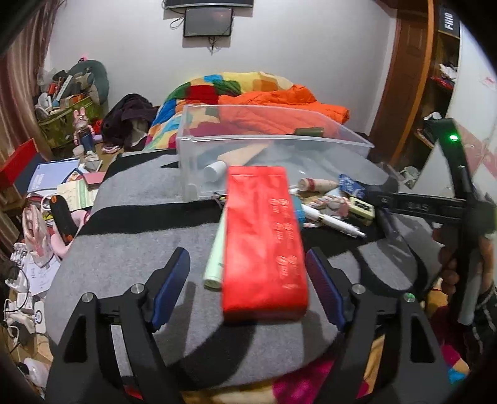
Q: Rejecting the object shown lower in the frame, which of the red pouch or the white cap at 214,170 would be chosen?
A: the white cap
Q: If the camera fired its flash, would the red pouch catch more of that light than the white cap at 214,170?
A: yes
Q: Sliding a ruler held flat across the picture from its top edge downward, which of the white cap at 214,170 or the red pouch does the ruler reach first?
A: the white cap
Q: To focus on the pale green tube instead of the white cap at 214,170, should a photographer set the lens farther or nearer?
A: nearer
